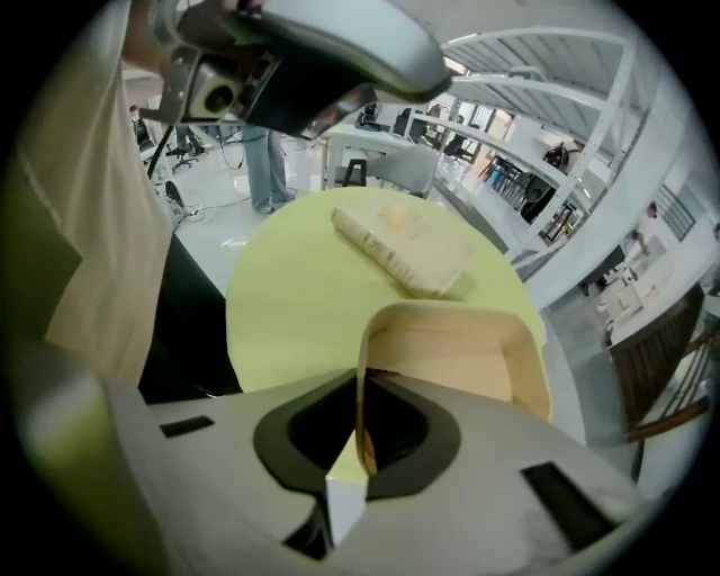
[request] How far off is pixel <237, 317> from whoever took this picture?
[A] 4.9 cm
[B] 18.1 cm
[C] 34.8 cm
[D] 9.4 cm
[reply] [B]
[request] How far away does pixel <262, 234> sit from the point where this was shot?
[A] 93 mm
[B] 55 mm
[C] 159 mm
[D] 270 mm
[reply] [D]
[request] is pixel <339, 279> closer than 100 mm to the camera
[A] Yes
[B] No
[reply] [B]
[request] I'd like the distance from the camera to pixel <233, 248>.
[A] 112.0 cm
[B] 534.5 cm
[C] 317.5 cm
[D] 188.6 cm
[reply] [A]
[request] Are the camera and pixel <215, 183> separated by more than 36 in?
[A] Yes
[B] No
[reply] [A]
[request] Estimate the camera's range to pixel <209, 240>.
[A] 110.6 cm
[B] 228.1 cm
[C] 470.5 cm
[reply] [A]
